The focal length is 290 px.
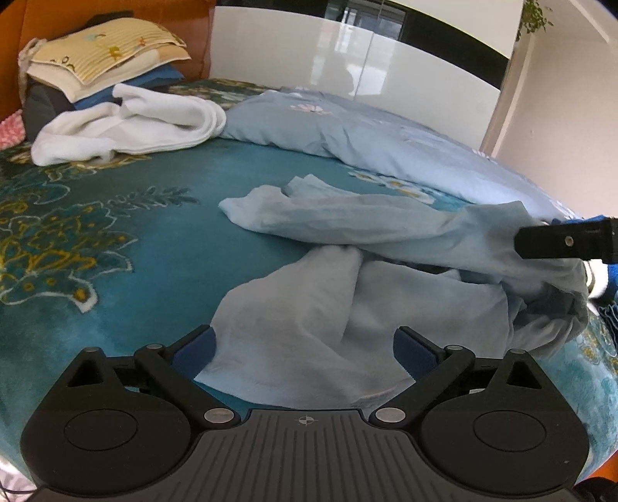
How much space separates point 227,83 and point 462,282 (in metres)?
1.538

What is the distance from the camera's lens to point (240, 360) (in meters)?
0.134

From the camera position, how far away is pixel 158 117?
1.276 feet

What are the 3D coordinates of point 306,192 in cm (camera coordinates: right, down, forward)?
(0.0, -8.7, 34.2)

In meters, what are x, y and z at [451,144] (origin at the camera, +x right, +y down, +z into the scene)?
(0.556, -0.460, 0.938)

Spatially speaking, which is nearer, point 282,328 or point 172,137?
point 282,328

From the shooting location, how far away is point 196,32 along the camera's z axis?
3.380 ft

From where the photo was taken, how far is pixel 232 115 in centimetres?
48.7

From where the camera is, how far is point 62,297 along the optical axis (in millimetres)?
142

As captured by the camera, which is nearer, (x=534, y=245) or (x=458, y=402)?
(x=458, y=402)

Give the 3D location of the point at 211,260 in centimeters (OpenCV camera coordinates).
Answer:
(-7.3, -0.3, 21.6)

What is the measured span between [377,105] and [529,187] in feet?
4.181

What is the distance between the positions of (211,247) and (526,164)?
11.618 ft

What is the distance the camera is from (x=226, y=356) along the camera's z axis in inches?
5.32

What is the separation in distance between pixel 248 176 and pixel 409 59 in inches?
73.06

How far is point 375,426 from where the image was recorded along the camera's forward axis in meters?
0.057

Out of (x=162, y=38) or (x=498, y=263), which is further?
(x=162, y=38)

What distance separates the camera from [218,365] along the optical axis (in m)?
0.132

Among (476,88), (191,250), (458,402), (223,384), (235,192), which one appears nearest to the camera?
(458,402)

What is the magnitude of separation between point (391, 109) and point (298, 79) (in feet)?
2.177

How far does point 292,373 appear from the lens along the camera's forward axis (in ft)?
0.408

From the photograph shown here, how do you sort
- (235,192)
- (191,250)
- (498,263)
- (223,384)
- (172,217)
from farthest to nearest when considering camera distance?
(235,192), (172,217), (191,250), (498,263), (223,384)

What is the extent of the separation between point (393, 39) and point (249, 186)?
1871mm
